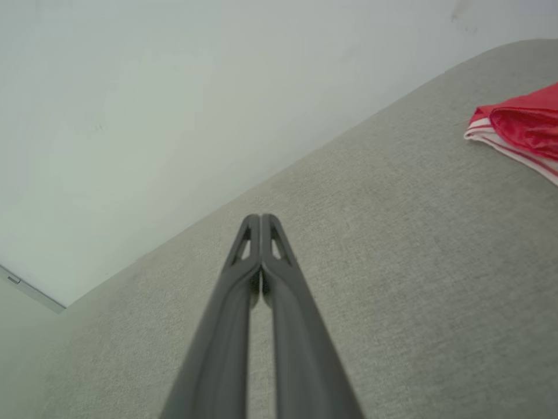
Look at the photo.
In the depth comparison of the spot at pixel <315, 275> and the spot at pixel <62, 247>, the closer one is the spot at pixel <315, 275>.
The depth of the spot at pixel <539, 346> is 15 centimeters.
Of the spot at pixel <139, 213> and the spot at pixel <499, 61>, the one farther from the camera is the spot at pixel <139, 213>.
